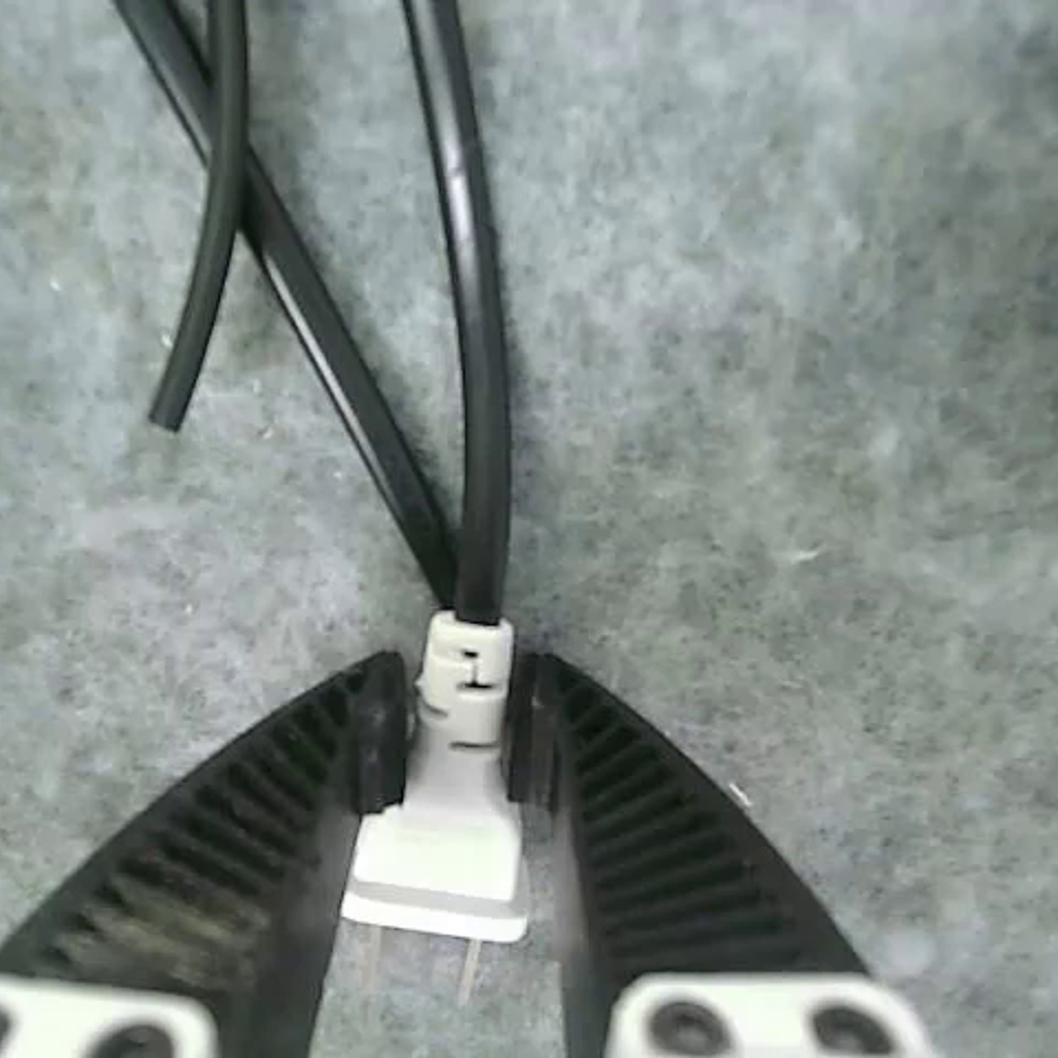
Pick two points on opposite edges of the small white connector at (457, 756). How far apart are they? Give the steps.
Actual span ≈ 4.0 cm
Edge pixels: (432, 931), (477, 626)
Apparent span = √((477 - 432)² + (931 - 626)²) = 308 px
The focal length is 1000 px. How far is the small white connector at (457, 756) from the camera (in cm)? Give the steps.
Depth = focal length · actual span / apparent span = 1000 · 4.0 / 308 = 13.0 cm
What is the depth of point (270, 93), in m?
0.109
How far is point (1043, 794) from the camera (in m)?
0.126
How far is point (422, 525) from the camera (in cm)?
12.3
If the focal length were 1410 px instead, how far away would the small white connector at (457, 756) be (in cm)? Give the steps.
Depth = focal length · actual span / apparent span = 1410 · 4.0 / 308 = 18.3 cm
